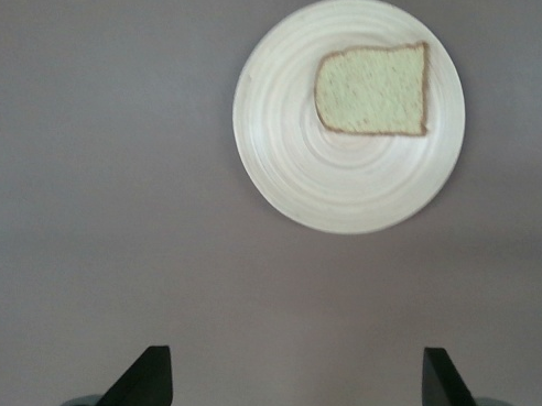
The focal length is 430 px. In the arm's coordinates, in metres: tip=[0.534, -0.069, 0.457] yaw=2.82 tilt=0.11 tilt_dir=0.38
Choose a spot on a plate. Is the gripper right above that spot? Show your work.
Plate: at (340, 184)
Where the gripper would land: (342, 207)
Gap right in the image ≈ -0.003 m
Gap up in the image ≈ 0.031 m
Image right, in the arm's axes = (cos(yaw), sin(yaw)) = (cos(2.82), sin(2.82)) = (-0.949, 0.316)
Image up, in the arm's axes = (-sin(yaw), cos(yaw)) = (-0.316, -0.949)
Move = gap right * image right + gap up * image up = -0.003 * (-0.949, 0.316) + 0.031 * (-0.316, -0.949) = (-0.007, -0.030) m
Target = tip + move = (0.534, -0.069) + (-0.007, -0.030) = (0.527, -0.099) m
Length of the move = sqrt((-0.007)^2 + (-0.030)^2) = 0.031 m
Lined up (within 0.02 m)? 0.031 >= 0.02, so no
